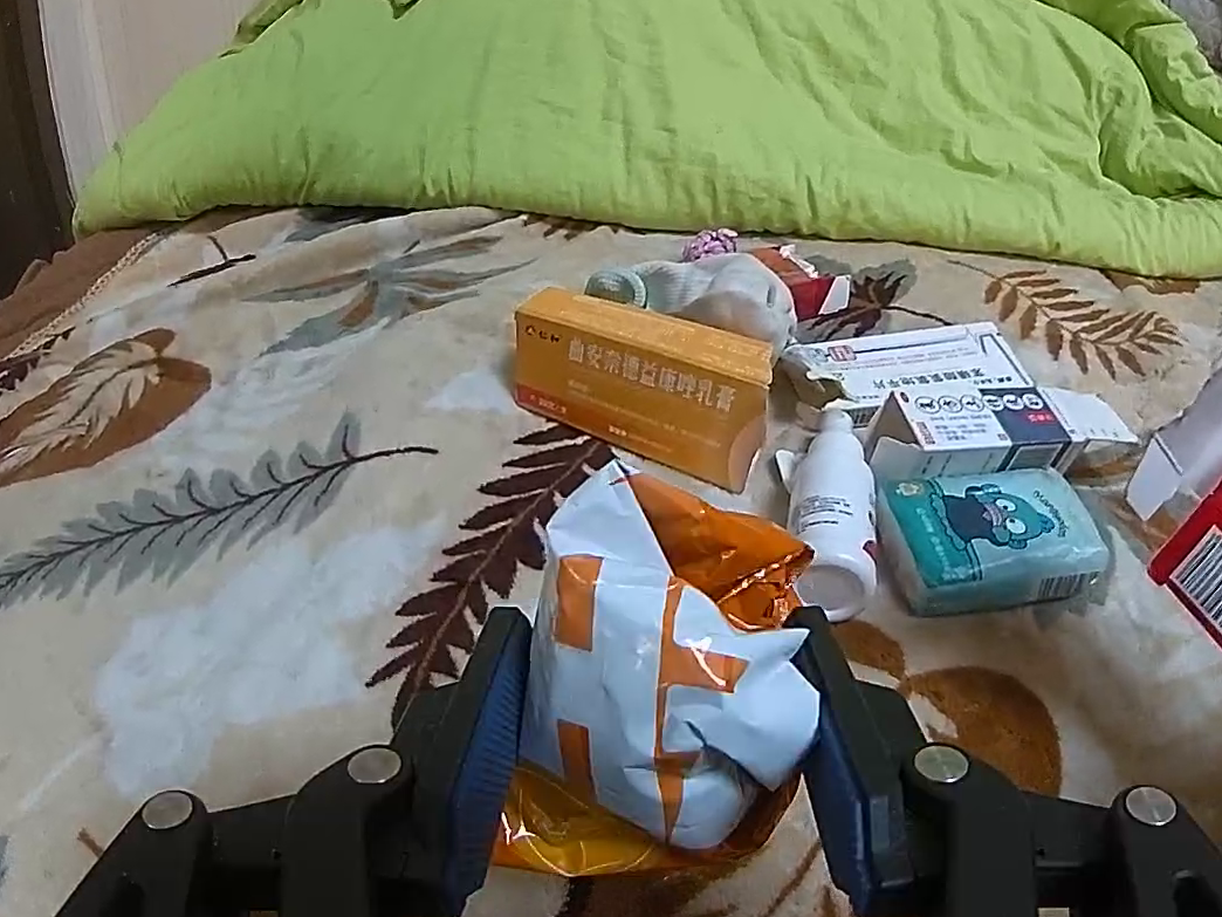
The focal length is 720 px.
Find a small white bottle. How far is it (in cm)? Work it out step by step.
Pixel: (835, 517)
Endpoints: (787, 513), (873, 509)
Span in pixels = √((873 - 787)² + (513 - 509)²) = 86 px
True span ≈ 2.8 cm
Distance = focal length · true span / span in pixels = 720 · 2.8 / 86 = 23.4 cm
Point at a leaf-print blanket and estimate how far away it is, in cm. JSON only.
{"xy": [197, 503], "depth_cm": 25.0}
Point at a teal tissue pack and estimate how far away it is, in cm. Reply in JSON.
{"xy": [990, 540], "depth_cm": 21.9}
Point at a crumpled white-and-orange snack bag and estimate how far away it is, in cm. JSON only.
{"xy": [665, 654], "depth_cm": 8.8}
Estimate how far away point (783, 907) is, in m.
0.14
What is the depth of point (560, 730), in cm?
9.6
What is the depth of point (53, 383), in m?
0.31
